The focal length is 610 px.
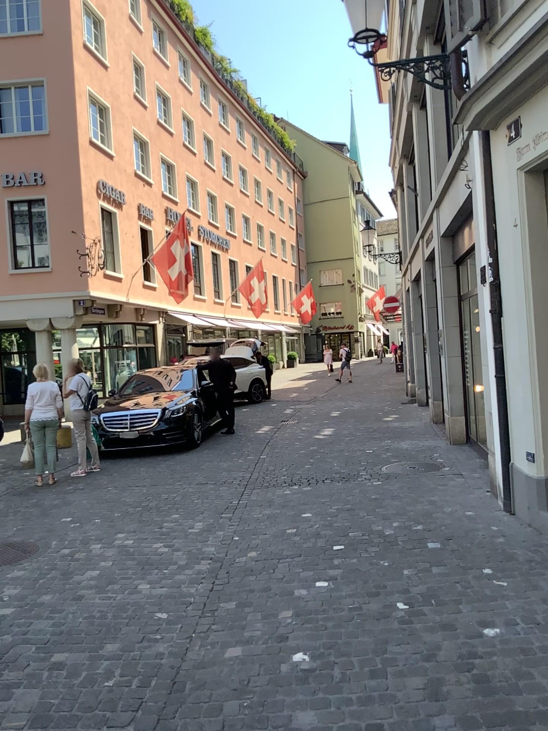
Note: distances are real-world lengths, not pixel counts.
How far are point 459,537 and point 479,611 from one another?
1296mm

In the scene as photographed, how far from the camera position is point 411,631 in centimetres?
321

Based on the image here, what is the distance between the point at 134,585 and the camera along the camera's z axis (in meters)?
4.19

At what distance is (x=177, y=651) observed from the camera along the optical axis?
3.24m

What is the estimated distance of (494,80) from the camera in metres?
4.45

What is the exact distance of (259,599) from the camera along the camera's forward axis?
150 inches

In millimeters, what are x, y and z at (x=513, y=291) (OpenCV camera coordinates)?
(1837, -555, 4676)

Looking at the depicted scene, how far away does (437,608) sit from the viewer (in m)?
3.45

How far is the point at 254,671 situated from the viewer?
2984mm

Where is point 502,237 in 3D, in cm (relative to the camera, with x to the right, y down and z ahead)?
(183, -102, 488)

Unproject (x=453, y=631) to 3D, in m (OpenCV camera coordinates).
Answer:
(0.93, 1.40, 3.17)

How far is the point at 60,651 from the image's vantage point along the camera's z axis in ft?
10.8

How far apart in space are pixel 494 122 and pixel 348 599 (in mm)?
3776

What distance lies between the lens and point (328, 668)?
2941 millimetres
